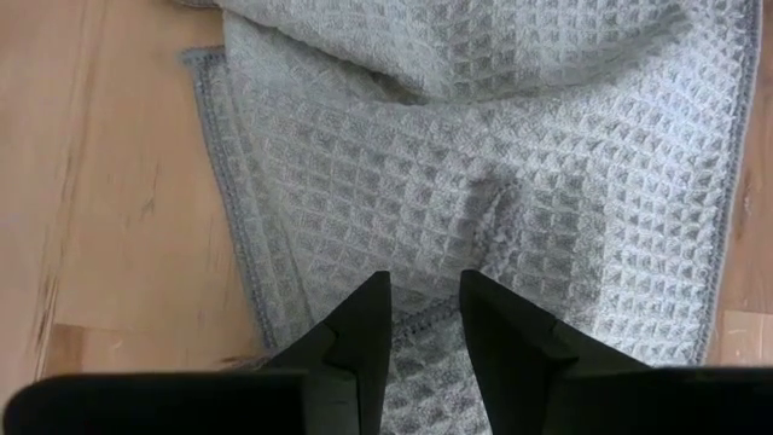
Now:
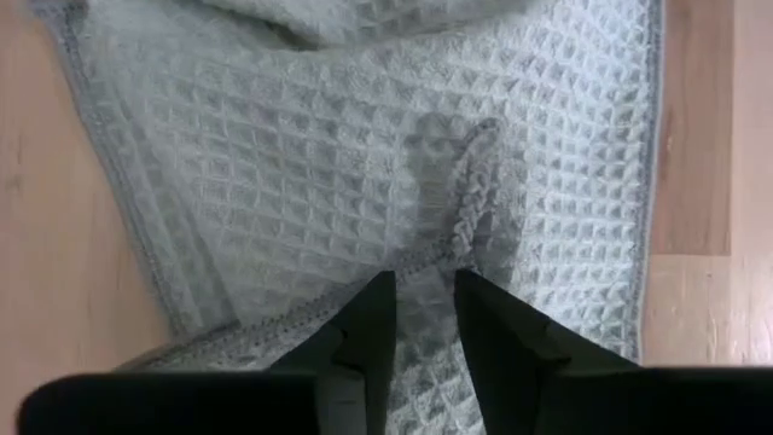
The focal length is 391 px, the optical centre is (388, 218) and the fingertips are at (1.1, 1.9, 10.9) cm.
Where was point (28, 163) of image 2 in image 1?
[160, 189]
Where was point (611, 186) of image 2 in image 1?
[685, 246]
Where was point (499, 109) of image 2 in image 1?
[581, 165]
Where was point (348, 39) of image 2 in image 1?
[444, 92]
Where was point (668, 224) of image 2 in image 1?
[743, 282]
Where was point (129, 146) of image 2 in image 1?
[243, 176]
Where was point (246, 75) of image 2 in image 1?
[363, 123]
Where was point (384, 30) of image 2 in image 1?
[477, 87]
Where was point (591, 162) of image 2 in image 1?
[667, 221]
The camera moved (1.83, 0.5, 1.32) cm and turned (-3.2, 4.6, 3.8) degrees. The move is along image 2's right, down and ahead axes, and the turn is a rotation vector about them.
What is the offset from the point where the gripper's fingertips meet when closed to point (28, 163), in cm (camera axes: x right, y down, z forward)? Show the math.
In image 1: (160, 189)
Lens distortion: small
Corrected for the turn = (160, 189) rotated by (3.2, -4.6, -3.8) degrees = (112, 182)
Disparity in x = 112 - 28 = 84 px
Pixels from centre = 112 - 388 = -276 px
Depth = (focal length · move right - pixels from centre · move ahead) / disparity = (391 · 1.83 - (-276) · 1.32) / 84 = (715.53 - (-364.32)) / 84 = 1079.85 / 84 = 12.9 cm
Right of the camera = (x - centre x) · depth / focal length = (28 - 388) · 12.9 / 391 = -11.9 cm
Down from the camera = (y - centre y) · depth / focal length = (163 - 218) · 12.9 / 391 = -1.8 cm
From the fingertips = (right, down, depth) - fingertips = (-11.9, -1.8, 12.9) - (1.1, 1.9, 10.9) = (-13.0, -3.7, 2.0) cm
If I closed now, would that point be between the fingertips? no
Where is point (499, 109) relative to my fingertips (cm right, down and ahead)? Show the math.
In image 1: (581, 165)
Lens distortion: small
Corrected for the turn = (581, 165) rotated by (3.2, -4.6, -3.8) degrees = (541, 133)
Disparity in x = 541 - 499 = 42 px
Pixels from centre = 541 - 388 = 153 px
Depth = (focal length · move right - pixels from centre · move ahead) / disparity = (391 · 1.83 - 153 · 1.32) / 42 = (715.53 - 201.96) / 42 = 513.57 / 42 = 12.2 cm
Right of the camera = (x - centre x) · depth / focal length = (499 - 388) · 12.2 / 391 = 3.5 cm
Down from the camera = (y - centre y) · depth / focal length = (109 - 218) · 12.2 / 391 = -3.4 cm
From the fingertips = (right, down, depth) - fingertips = (3.5, -3.4, 12.2) - (1.1, 1.9, 10.9) = (2.4, -5.3, 1.3) cm
If I closed now, would that point be between the fingertips? no
